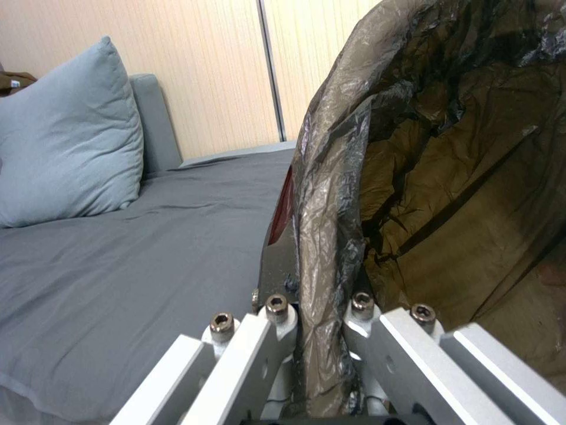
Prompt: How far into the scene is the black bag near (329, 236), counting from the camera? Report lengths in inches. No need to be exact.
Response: Roughly 4 inches

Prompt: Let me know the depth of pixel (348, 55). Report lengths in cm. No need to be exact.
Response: Roughly 11 centimetres

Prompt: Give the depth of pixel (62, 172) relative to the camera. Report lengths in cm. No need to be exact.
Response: Roughly 93 centimetres

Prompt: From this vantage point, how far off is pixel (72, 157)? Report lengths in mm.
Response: Roughly 939 millimetres

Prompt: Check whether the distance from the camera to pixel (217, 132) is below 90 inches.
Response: Yes

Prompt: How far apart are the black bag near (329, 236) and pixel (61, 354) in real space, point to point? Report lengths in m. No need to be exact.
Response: Roughly 0.48 metres

